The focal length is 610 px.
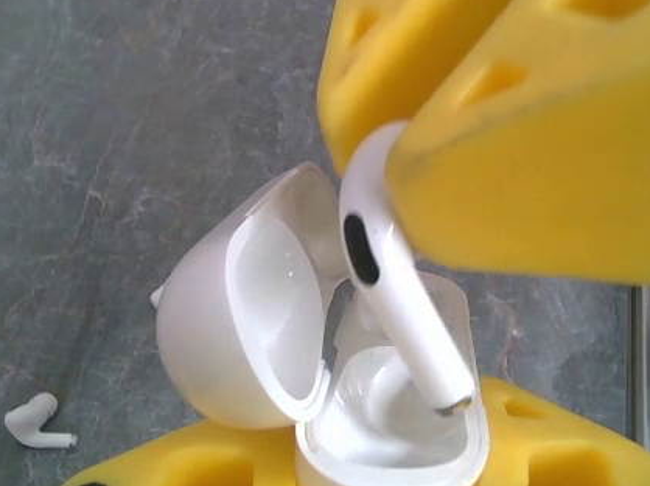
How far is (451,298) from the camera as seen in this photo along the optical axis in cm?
9.9

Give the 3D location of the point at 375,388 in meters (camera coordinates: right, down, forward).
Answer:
(0.006, 0.016, 0.069)

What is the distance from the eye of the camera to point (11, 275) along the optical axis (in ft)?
1.169

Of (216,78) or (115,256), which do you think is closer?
(115,256)

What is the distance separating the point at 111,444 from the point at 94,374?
39 mm

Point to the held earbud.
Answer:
(386, 261)

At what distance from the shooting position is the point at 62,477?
297 mm

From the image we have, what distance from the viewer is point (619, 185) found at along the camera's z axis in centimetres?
5.3

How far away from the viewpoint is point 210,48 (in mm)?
525

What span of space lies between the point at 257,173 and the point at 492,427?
0.381 m

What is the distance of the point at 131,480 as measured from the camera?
66 mm

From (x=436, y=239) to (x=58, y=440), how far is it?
28.8 cm

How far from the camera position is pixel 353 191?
6.6 cm

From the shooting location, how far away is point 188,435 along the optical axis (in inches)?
2.91

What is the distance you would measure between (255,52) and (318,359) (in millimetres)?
500

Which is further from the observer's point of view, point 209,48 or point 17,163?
point 209,48

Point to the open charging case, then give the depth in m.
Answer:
(391, 479), 0.061 m

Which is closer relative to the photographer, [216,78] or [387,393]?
[387,393]

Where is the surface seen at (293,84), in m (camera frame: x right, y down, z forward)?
(-0.027, -0.135, 0.513)
